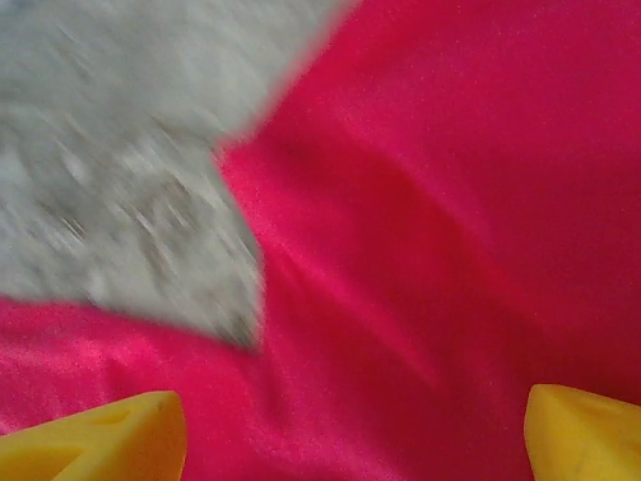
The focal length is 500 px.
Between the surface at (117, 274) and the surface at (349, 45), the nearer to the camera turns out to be the surface at (349, 45).
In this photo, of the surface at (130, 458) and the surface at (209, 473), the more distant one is the surface at (209, 473).
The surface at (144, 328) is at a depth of 22.1 cm.
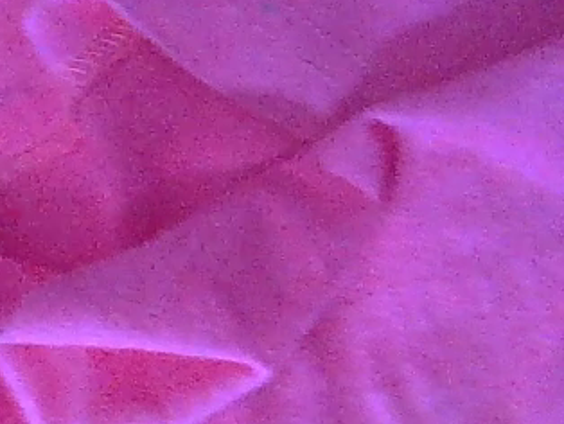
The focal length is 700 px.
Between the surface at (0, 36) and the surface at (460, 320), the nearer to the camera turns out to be the surface at (460, 320).
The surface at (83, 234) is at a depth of 17.7 cm.
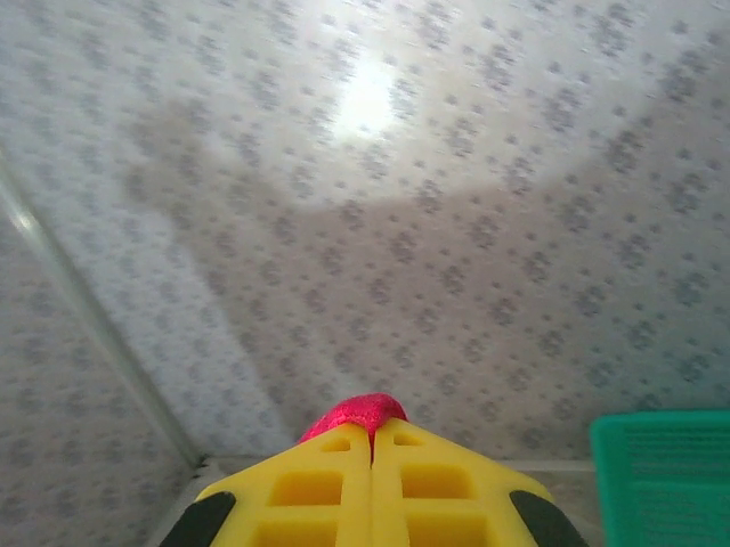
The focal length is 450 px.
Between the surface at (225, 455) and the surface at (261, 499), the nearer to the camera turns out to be the surface at (261, 499).
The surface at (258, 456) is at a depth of 98.8 cm.
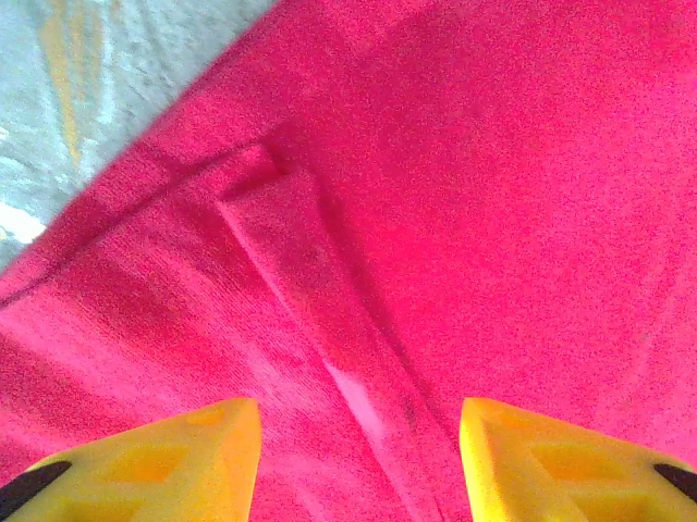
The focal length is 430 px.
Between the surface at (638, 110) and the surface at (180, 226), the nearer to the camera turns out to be the surface at (180, 226).
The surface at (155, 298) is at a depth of 10.2 cm.
